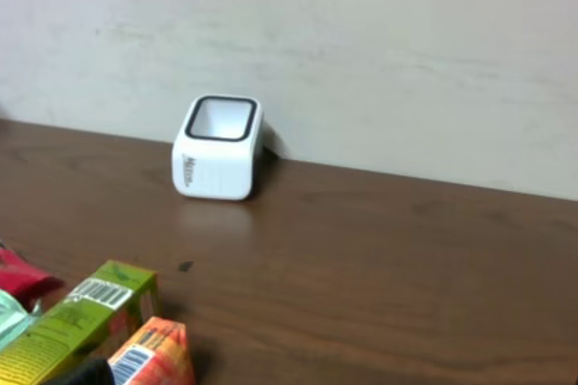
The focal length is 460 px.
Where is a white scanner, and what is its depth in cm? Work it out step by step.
Pixel: (217, 149)
Opposite edges: (174, 143), (259, 150)
Size in the image = √((259 − 174)² + (150 − 143)²) = 85 px
True size ≈ 9.1 cm
Distance = focal length × true size ÷ size in the image = 460 × 9.1 ÷ 85 = 49.2 cm
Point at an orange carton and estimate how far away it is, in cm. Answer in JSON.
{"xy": [151, 364], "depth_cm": 23.9}
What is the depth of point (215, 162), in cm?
48.7
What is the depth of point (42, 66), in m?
0.63
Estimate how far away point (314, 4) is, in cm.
52.6
